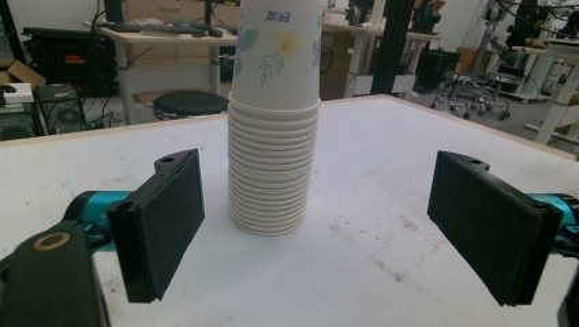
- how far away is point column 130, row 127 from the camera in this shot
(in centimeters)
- 42.3 cm
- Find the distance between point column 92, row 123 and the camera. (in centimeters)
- 174.8 cm
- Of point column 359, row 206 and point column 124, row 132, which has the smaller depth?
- point column 359, row 206
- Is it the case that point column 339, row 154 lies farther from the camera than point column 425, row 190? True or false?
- true
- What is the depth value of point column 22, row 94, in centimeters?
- 120.8 cm
